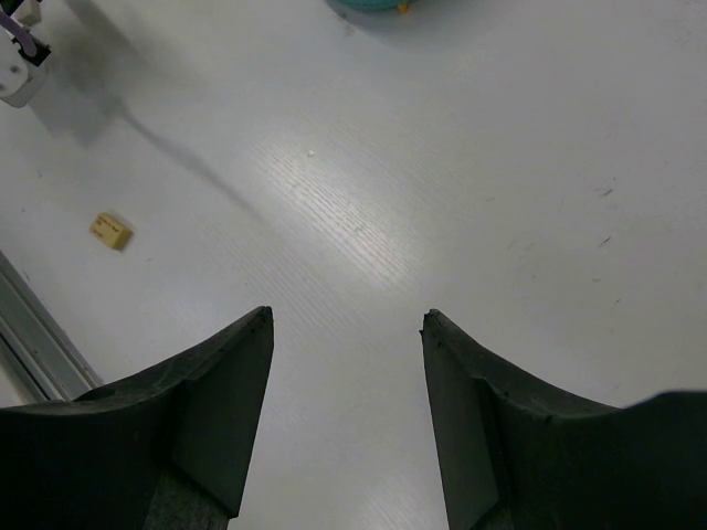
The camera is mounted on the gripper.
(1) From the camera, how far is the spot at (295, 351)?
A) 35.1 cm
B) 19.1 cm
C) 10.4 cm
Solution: A) 35.1 cm
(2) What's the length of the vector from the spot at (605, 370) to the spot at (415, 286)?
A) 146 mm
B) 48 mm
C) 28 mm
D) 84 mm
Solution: A) 146 mm
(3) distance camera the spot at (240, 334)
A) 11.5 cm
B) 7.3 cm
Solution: A) 11.5 cm
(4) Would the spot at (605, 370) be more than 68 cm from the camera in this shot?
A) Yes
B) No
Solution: B) No
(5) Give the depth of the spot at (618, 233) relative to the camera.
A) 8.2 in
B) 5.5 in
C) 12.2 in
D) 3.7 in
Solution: C) 12.2 in
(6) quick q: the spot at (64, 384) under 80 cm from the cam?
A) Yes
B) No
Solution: A) Yes
